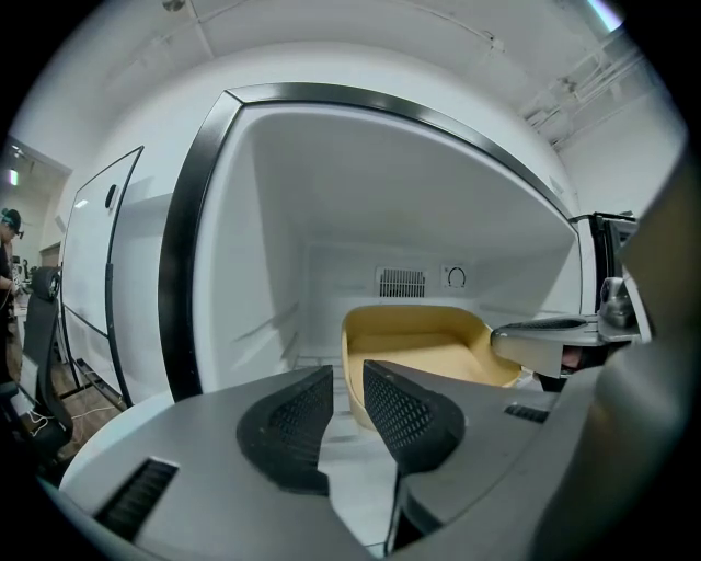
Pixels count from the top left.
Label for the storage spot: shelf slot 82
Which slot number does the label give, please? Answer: Slot 82
Estimate how far from the lens the spot at x=336, y=176 is. Answer: roughly 9.0 cm
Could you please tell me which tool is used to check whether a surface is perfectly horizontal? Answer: A spirit level
What is the depth value of the spot at x=461, y=171? Answer: roughly 7.9 cm
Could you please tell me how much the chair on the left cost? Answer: I can't tell its price from the photo.
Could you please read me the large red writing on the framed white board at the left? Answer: There is no large red writing on that board; its surface looks plain white.
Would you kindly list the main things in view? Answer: An open fridge or freezer compartment, a pale yellow bin, gripper jaws, and a person at the far left.
